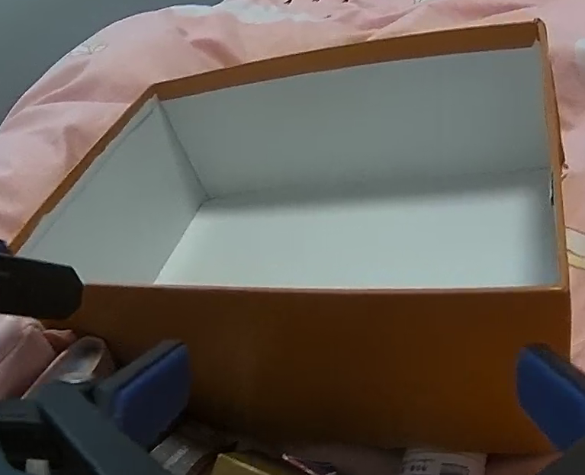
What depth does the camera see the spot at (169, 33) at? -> 54.2 cm
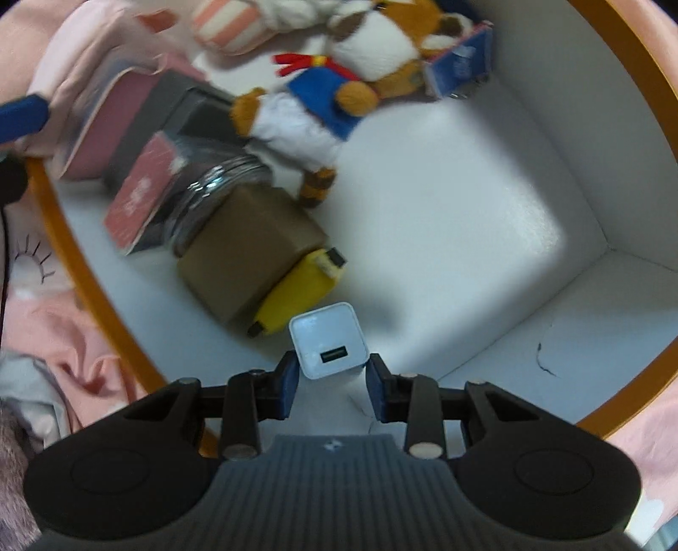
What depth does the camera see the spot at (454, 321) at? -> 18.9 cm
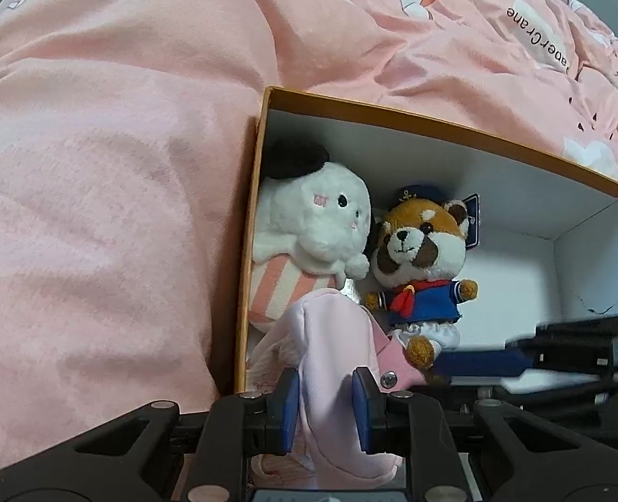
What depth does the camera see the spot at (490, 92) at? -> 36.3 cm
